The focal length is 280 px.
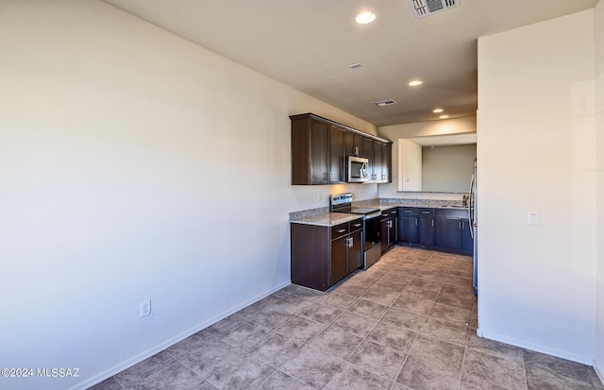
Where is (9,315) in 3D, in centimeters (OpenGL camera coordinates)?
(-175, -72, -167)

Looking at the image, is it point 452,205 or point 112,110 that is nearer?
point 112,110

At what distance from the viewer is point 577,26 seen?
220 cm

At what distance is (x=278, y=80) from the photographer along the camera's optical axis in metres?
3.66

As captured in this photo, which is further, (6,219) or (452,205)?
(452,205)

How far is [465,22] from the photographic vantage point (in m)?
2.29

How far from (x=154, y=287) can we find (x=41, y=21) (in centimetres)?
203

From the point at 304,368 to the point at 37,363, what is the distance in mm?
1780

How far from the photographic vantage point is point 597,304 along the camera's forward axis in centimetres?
213

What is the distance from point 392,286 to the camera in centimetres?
385

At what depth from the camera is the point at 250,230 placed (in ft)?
10.8

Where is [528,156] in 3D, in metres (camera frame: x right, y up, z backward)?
(1.94, 0.33, -2.37)

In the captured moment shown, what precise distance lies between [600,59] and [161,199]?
3589 mm

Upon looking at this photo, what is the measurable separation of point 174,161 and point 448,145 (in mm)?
6633

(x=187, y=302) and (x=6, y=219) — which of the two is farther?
(x=187, y=302)

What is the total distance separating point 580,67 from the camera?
2.19 metres

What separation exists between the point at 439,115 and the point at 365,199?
88.2 inches

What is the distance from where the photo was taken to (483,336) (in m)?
2.58

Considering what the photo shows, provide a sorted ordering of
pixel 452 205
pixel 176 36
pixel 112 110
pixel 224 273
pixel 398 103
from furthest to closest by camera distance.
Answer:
pixel 452 205, pixel 398 103, pixel 224 273, pixel 176 36, pixel 112 110

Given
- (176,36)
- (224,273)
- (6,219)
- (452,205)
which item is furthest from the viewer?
(452,205)

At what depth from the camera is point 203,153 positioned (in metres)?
2.75

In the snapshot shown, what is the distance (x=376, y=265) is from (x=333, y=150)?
212 centimetres

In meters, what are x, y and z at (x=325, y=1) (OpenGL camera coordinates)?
(0.17, 1.43, -2.04)
